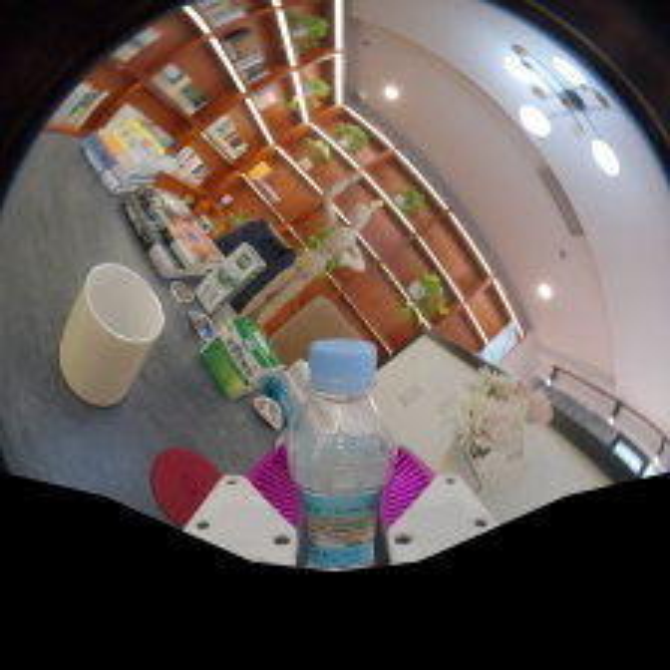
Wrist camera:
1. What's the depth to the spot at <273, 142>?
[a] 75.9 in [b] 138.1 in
a
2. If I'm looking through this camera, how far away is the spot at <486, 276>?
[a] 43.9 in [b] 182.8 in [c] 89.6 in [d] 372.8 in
c
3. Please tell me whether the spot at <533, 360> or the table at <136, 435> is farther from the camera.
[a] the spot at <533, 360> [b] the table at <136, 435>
a
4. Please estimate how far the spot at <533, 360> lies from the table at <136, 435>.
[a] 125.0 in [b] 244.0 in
a
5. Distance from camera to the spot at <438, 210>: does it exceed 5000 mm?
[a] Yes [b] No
b
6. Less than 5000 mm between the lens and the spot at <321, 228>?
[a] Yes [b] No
a
